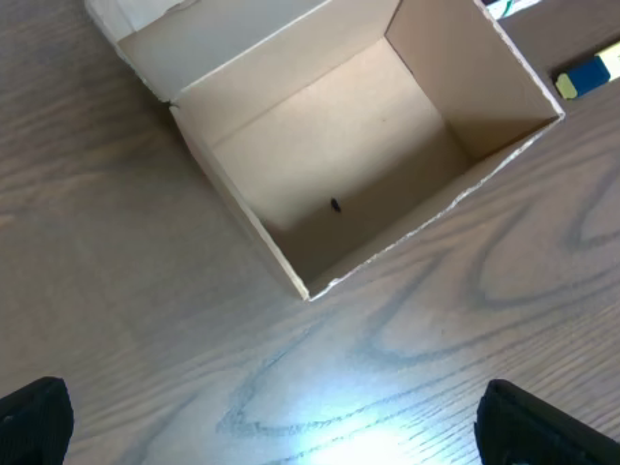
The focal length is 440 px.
Expressed in the hand's own frame, the displacement to the box at (356, 104) is 7.0 cm to the right, 1.8 cm up and 30.3 cm forward.
